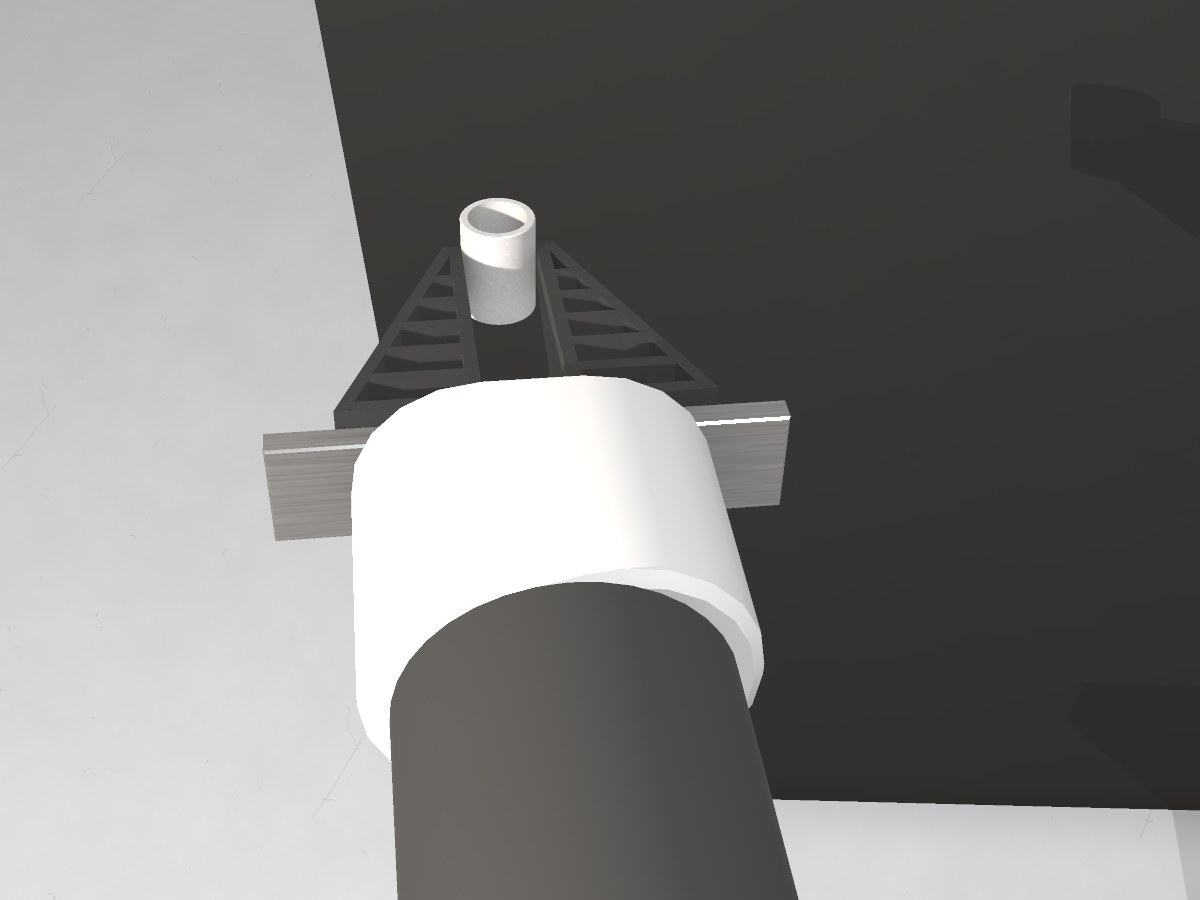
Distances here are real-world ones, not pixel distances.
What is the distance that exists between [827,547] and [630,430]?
1.968 ft

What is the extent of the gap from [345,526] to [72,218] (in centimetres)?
124.7

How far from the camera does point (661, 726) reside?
0.24 meters

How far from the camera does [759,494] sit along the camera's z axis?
33.8 cm

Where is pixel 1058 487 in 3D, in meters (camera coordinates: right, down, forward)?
(0.229, 0.019, 0.831)

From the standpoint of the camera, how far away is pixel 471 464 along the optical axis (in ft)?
0.95

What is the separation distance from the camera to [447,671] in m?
0.26

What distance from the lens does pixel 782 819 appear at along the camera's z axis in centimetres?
115.5

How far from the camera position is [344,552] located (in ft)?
4.21

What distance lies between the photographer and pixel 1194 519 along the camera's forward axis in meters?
0.85

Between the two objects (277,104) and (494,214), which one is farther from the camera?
(277,104)

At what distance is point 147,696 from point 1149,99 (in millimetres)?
859

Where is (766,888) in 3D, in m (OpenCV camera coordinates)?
(0.023, 0.061, 0.231)

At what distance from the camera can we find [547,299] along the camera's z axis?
363 mm

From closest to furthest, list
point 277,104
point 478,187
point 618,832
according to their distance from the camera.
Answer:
1. point 618,832
2. point 478,187
3. point 277,104

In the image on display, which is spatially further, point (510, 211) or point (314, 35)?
point (314, 35)

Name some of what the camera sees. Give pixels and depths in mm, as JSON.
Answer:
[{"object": "cap", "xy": [499, 260], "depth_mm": 376}]

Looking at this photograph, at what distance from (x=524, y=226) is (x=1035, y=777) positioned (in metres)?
0.85
